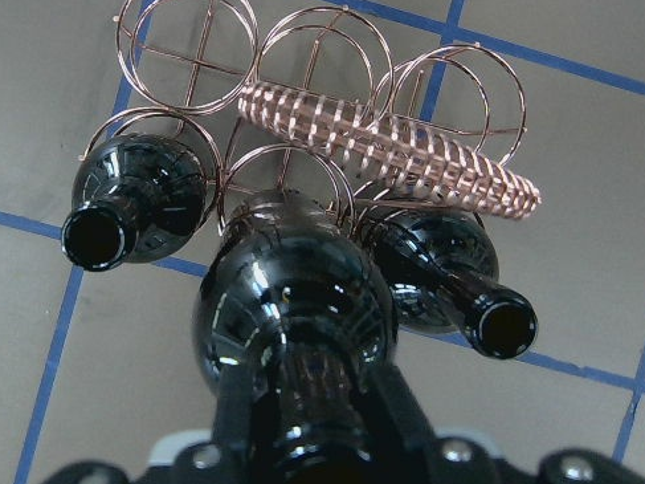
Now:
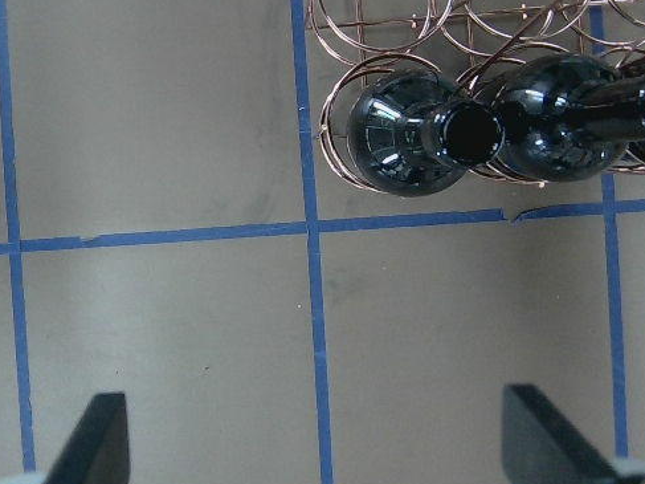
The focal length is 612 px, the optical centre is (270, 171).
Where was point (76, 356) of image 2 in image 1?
out of view
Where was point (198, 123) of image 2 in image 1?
[6, 102]
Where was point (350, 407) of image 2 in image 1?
[64, 422]
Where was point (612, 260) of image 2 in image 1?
hidden
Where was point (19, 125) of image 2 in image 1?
out of view
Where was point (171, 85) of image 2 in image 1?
out of view
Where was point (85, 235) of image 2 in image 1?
out of view
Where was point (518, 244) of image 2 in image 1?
hidden
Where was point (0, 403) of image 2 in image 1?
out of view
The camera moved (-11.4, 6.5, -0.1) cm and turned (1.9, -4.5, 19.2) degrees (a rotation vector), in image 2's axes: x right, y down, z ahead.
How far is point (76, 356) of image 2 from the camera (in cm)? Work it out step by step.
In image 1: out of view, so can't triangulate
Depth by eye ≈ 50.4 cm
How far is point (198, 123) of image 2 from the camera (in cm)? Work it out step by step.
In image 1: (6, 102)
Lens distortion: small
Corrected for the turn = (6, 102) rotated by (-1.9, 4.5, -19.2) degrees = (56, 204)
Parallax in x = 56 − 198 = -142 px
Pixels from centre = 56 − 270 = -214 px
Depth = (focal length × move right − pixels from centre × move ahead) / parallax = (612 × (-11.4) − (-214) × (-0.1)) / (-142) = (-6976.8 − 21.4) / (-142) = -6998.2 / (-142) = 49.3 cm
